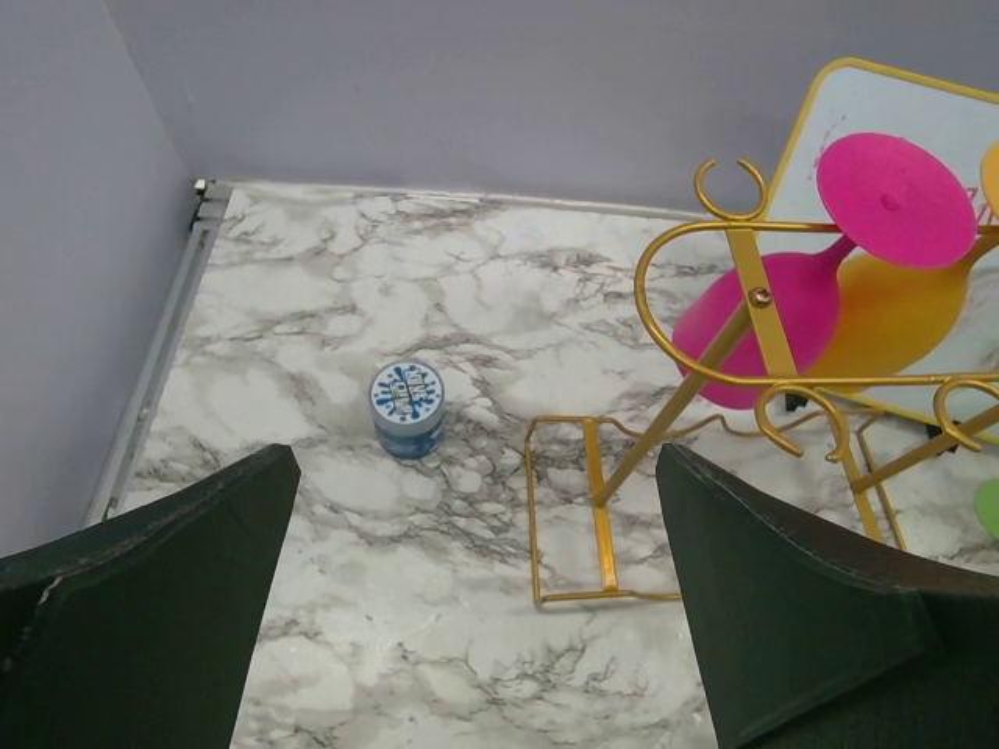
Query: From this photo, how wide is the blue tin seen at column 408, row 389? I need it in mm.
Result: 59
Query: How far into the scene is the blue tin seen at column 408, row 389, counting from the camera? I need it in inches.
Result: 20.3
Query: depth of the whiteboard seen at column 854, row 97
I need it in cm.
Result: 51.2
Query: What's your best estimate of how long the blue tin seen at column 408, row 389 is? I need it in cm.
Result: 8.7
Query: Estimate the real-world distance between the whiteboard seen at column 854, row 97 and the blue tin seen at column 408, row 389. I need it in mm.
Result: 451
